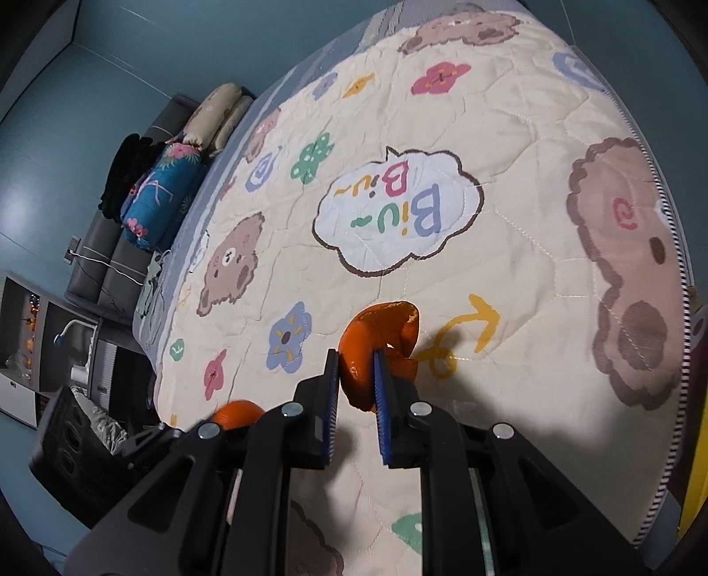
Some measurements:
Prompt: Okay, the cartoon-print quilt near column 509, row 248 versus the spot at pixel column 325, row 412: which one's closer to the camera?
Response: The spot at pixel column 325, row 412

